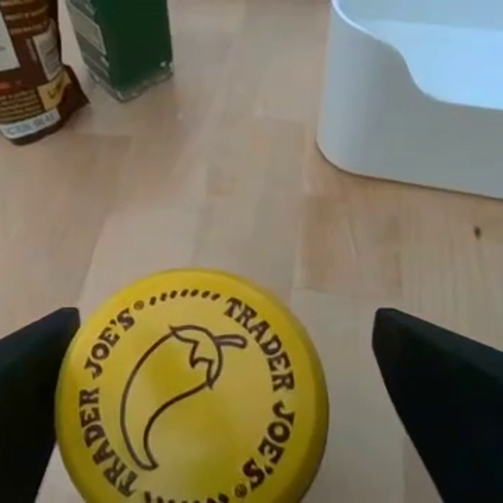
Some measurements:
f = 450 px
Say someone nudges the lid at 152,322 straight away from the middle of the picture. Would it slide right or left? left
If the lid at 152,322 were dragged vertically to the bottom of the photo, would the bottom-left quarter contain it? yes
